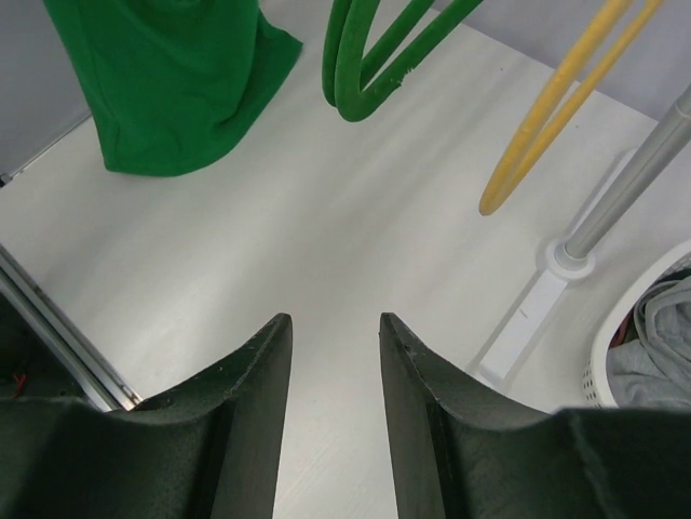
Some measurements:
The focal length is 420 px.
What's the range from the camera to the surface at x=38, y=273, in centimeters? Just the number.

54.5

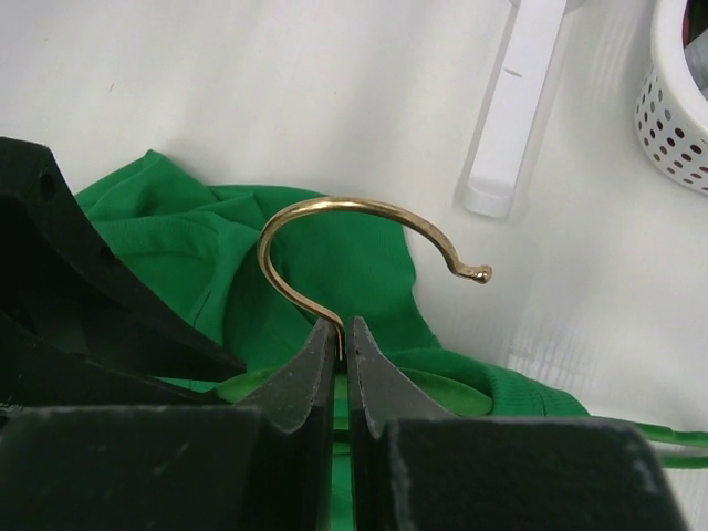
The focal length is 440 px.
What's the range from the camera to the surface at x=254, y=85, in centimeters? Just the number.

33.3

